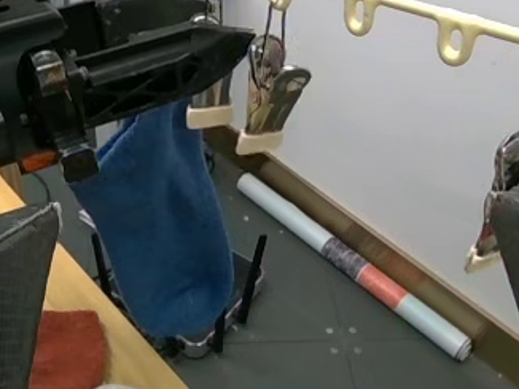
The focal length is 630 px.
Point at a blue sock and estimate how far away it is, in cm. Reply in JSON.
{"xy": [150, 201], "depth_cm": 32.3}
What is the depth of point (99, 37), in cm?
25.7
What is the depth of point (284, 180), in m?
1.443
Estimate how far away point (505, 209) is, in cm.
10.2
